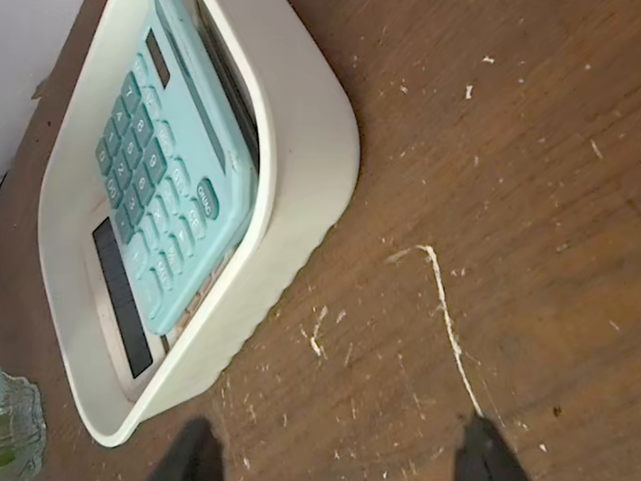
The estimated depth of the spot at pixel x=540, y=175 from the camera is 220mm.
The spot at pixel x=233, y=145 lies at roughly 234mm from the camera.
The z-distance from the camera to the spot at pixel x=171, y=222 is 301mm.
